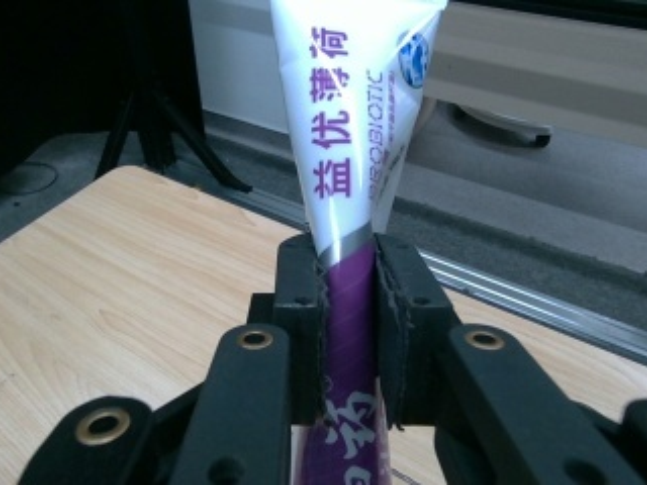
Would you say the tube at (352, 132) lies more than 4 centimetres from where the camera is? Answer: Yes.
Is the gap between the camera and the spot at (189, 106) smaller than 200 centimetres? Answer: Yes.
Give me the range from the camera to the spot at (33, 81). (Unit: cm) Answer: 127.4 centimetres.
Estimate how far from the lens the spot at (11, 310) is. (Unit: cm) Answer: 38.6 centimetres.
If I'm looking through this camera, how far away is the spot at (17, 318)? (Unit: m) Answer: 0.380 metres.
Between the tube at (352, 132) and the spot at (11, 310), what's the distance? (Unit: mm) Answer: 421 millimetres.
